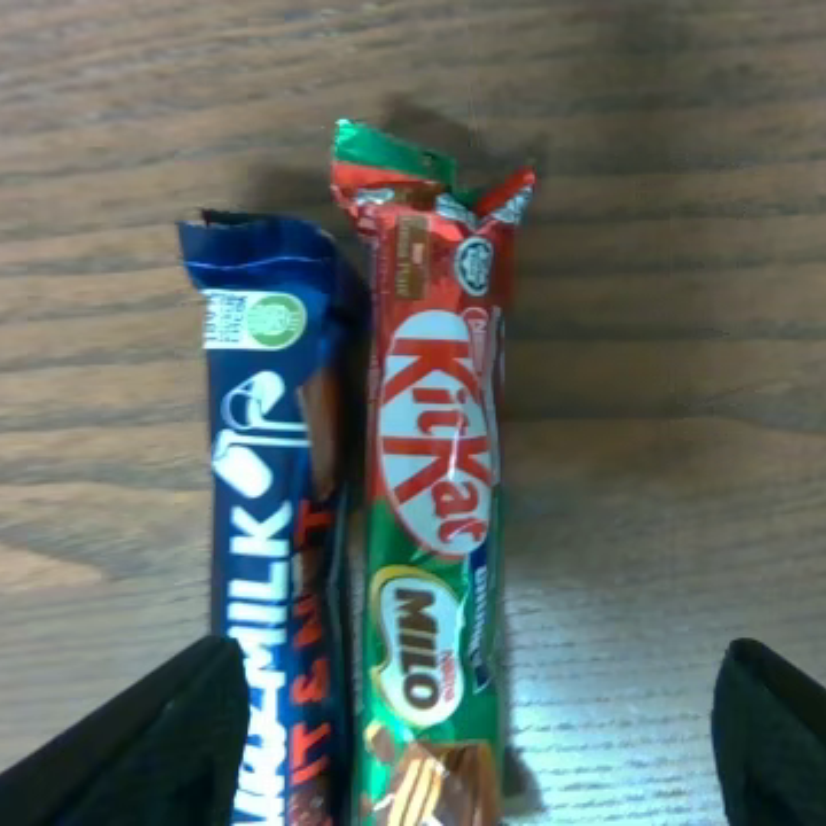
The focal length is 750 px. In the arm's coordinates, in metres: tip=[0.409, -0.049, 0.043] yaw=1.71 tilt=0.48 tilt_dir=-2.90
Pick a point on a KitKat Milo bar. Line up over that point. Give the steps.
KitKat Milo bar: pixel (434, 230)
Going straight down, the gripper lands at: (476, 622)
Offset right in the picture ~ -0.007 m
Offset up in the picture ~ 0.065 m
Picture right, in the arm's axes = (cos(yaw), sin(yaw)) = (cos(1.71), sin(1.71)) = (-0.139, 0.990)
Picture up, in the arm's axes = (-sin(yaw), cos(yaw)) = (-0.990, -0.139)
Move = offset right * picture right + offset up * picture up = -0.007 * (-0.139, 0.990) + 0.065 * (-0.990, -0.139) = (-0.063, -0.016) m
Target = tip + move = (0.409, -0.049) + (-0.063, -0.016) = (0.346, -0.065) m
Distance to move = sqrt((-0.063)**2 + (-0.016)**2) = 0.065 m
Already lined up (within 0.02 m)? 0.065 >= 0.02, so no
